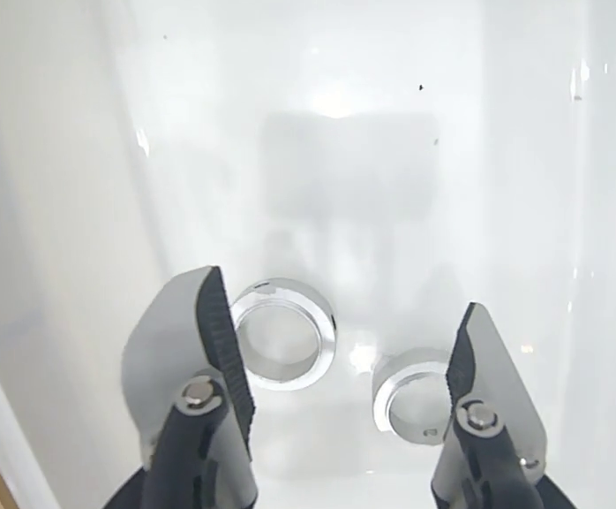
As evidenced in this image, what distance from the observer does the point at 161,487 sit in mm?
71

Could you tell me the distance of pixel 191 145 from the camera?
0.177 metres

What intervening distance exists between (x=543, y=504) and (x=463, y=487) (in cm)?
1.4

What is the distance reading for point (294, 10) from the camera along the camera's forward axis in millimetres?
161

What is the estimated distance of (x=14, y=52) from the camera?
17.6 centimetres

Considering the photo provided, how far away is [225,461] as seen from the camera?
8.0 cm

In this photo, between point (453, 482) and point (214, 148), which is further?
point (214, 148)

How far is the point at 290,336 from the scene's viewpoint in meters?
0.190

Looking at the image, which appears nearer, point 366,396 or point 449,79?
point 449,79

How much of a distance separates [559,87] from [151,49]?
0.498 feet

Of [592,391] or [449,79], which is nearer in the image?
[449,79]

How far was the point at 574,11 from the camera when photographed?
0.149m

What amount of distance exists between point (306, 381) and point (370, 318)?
3.9cm

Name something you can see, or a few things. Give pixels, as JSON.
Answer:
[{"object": "clear tray", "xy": [123, 103]}]

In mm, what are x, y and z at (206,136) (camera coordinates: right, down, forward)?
(-40, -46, 175)

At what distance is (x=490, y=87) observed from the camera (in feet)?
0.520

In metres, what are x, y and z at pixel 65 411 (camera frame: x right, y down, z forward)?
(-0.117, 0.075, 0.200)
